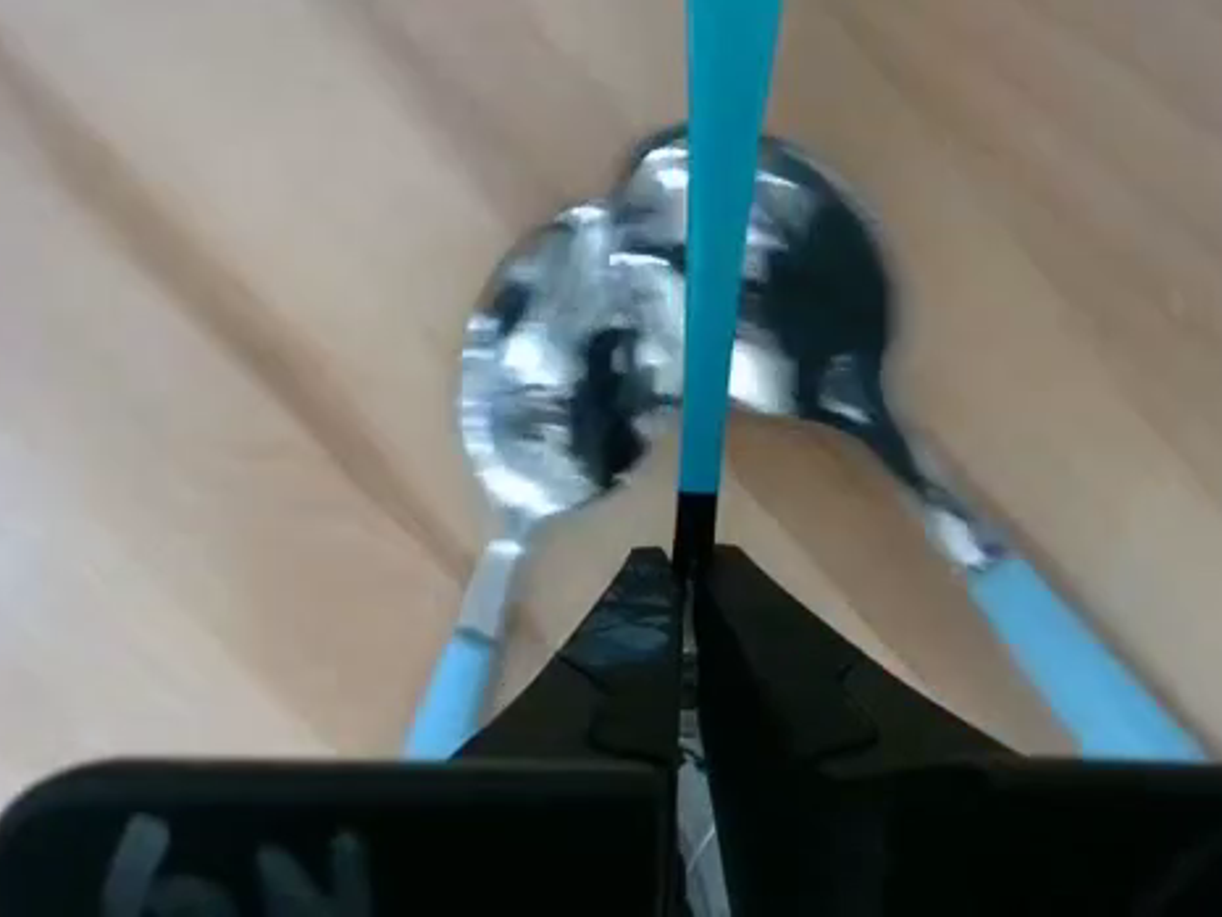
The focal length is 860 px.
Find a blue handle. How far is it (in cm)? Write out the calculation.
Position in the image: (1110, 715)
Edge pixels: (1050, 703), (1107, 650)
Apparent size = √((1107 − 1050)² + (703 − 650)²) = 78 px
Real size ≈ 1.1 cm
Distance from the camera = focal length × real size / apparent size = 860 × 1.1 / 78 = 12.1 cm
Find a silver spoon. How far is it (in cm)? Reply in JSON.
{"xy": [563, 356], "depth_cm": 11.5}
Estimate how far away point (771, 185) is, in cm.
10.1
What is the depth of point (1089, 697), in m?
0.115
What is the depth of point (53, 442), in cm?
14.2
